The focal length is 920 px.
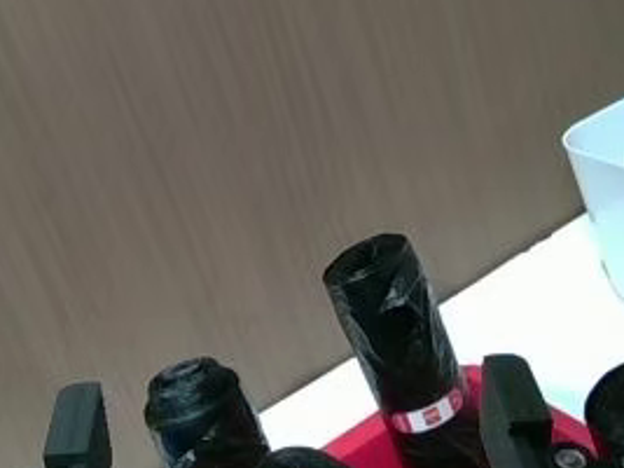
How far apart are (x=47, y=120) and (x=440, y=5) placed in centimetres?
28.0

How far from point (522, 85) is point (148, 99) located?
288 mm

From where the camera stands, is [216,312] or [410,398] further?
[216,312]

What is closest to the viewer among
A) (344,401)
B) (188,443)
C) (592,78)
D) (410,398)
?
(188,443)

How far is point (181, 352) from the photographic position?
23.63 inches

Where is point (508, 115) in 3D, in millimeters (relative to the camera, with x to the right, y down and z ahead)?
(144, -88, 681)

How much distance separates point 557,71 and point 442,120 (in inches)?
4.25

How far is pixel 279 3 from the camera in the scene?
570mm

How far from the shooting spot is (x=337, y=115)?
612 millimetres

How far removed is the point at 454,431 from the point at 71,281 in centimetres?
24.6

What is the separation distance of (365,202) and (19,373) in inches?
9.83

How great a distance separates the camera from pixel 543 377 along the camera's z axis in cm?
58.9

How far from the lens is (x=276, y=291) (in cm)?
62.4

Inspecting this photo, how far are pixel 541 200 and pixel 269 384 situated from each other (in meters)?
0.25

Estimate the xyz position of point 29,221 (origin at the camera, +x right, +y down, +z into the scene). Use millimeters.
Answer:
(-164, -8, 530)

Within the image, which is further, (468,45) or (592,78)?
(592,78)

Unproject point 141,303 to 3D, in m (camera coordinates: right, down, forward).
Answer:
(-0.106, 0.042, 0.578)

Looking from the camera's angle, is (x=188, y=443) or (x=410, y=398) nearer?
(x=188, y=443)

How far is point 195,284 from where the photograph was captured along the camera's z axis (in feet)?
1.94

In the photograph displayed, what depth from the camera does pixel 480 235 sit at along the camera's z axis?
697 mm

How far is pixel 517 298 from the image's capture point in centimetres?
67.3

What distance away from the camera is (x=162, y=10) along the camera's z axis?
0.53 metres

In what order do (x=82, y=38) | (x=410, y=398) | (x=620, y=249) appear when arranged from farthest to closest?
(x=620, y=249)
(x=82, y=38)
(x=410, y=398)
